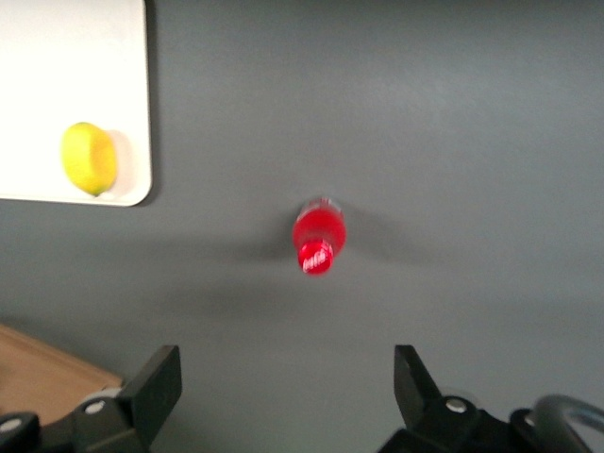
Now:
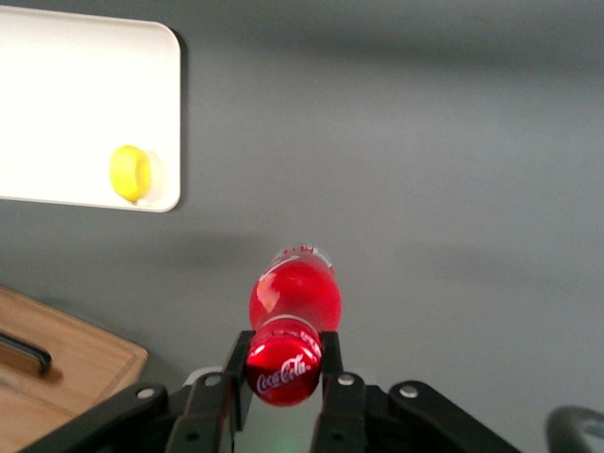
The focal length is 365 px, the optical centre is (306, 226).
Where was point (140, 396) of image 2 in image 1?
on the gripper
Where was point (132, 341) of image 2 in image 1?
[103, 367]
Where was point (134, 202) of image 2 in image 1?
[96, 195]
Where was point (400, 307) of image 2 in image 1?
[434, 323]
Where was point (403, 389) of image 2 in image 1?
on the gripper
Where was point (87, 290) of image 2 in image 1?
[48, 305]
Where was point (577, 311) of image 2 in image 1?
out of view
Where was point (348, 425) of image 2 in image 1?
on the gripper
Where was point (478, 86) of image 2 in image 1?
[525, 27]
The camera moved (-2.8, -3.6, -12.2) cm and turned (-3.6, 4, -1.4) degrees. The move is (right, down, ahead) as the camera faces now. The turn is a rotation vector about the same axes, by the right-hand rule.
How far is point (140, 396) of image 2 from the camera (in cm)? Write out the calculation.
Match in image 1: it moves with the camera, so can't triangulate
Depth ≈ 10.2 cm
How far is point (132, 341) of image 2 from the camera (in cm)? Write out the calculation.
Match in image 1: (103, 367)
Lens distortion: small
Corrected for the turn = (103, 367) rotated by (3.6, -4, 1.4) degrees = (70, 341)
Disparity in x = 70 − 132 = -62 px
Pixels from centre = 70 − 306 = -236 px
Depth = (focal length × move right − pixels from centre × move ahead) ÷ disparity = (365 × (-2.8) − (-236) × (-12.2)) ÷ (-62) = (-1022 − 2879.2) ÷ (-62) = -3901.2 ÷ (-62) = 62.9 cm
